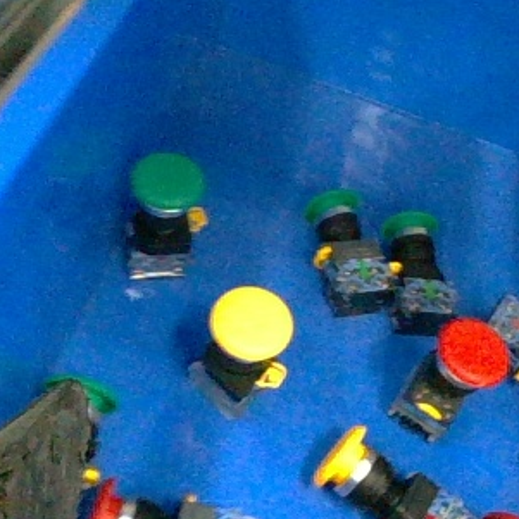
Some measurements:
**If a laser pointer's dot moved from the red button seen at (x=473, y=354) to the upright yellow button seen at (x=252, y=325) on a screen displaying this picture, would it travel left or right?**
left

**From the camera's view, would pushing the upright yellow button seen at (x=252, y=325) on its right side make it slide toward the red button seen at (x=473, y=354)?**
no

